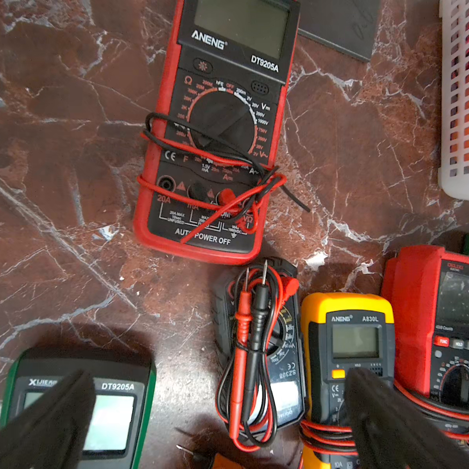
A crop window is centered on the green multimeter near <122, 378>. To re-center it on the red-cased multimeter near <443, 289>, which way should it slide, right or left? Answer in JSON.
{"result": "right"}

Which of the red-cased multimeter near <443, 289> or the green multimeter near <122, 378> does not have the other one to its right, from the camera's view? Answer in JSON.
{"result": "the red-cased multimeter"}

